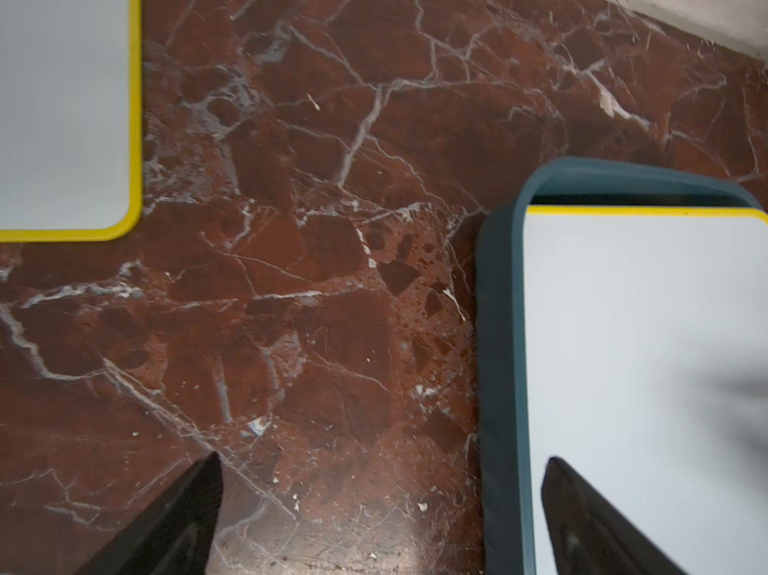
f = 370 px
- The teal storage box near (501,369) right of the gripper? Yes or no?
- yes
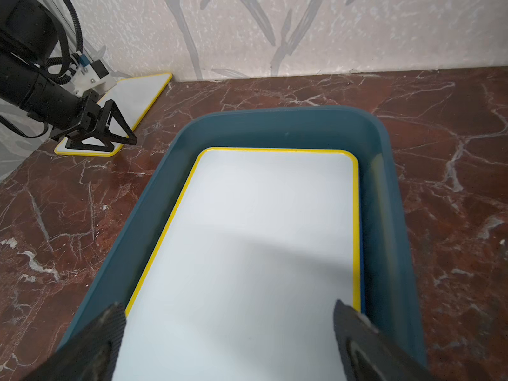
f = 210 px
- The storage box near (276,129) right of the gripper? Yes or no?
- yes
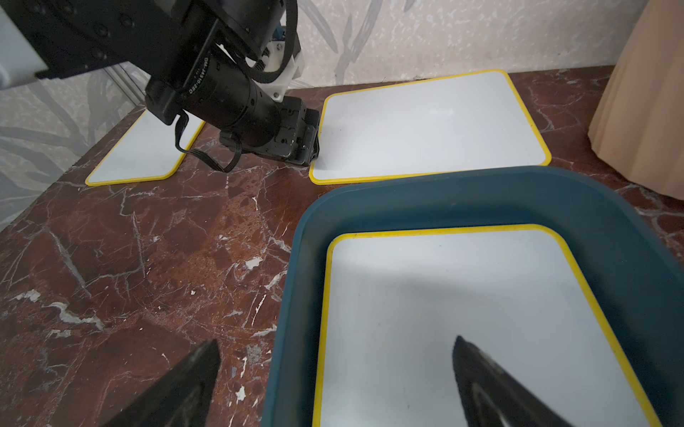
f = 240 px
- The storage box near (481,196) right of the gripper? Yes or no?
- yes
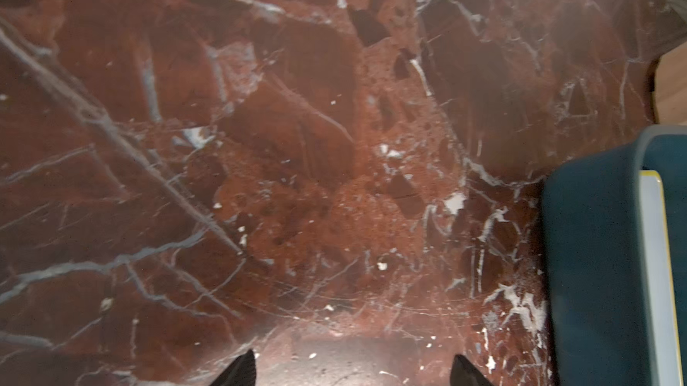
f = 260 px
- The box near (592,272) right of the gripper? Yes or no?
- yes
